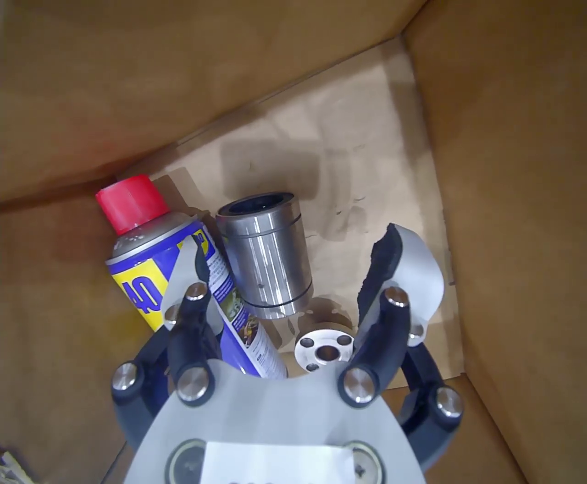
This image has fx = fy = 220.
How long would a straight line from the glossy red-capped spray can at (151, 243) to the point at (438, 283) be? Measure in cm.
It comes to 13.5 centimetres.

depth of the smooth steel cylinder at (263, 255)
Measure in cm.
About 11.9 centimetres from the camera.

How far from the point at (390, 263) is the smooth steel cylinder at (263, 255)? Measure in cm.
Looks like 6.4 centimetres.

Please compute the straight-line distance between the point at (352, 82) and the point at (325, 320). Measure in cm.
The distance is about 18.3 centimetres.

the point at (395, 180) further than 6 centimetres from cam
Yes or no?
Yes

